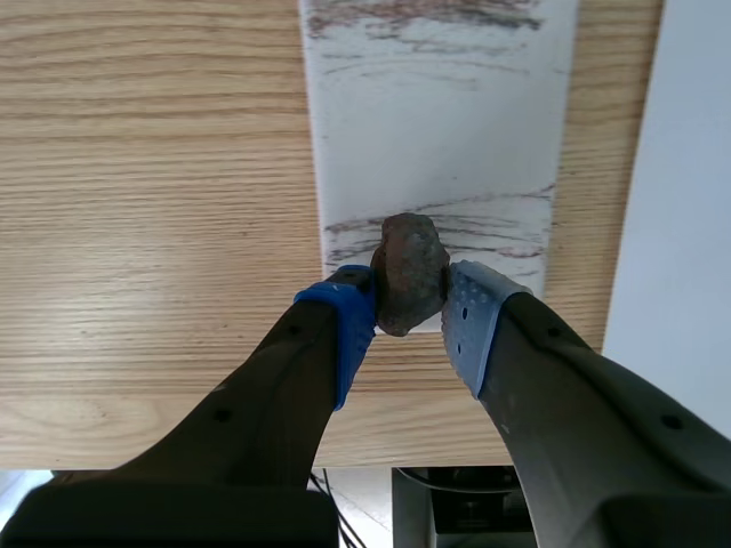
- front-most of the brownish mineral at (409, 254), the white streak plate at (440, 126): the white streak plate
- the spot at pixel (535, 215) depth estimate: 0.114 m
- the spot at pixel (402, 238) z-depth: 0.123 m
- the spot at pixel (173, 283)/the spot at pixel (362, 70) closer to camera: the spot at pixel (362, 70)
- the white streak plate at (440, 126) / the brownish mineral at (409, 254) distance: 0.036 m
